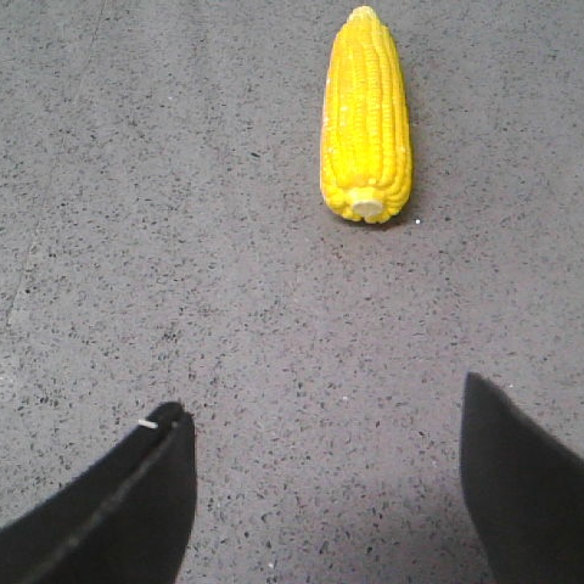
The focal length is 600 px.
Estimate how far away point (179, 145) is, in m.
0.38
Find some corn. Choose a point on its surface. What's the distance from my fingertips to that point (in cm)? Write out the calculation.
Where the fingertips would meet: pixel (335, 442), depth: about 11.7 cm
Corn: pixel (365, 130), depth: about 32.7 cm
Forward = object depth - fingertip depth = 32.7 - 11.7 = 21.0 cm
Right of the fingertips: about 2.2 cm
Down from the fingertips: about -11.2 cm
Distance = sqrt(forward^2 + right^2 + down^2) = sqrt(21.0^2 + 2.2^2 + (-11.2)^2) = 23.9 cm
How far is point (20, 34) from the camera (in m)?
0.45
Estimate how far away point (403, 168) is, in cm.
32.3
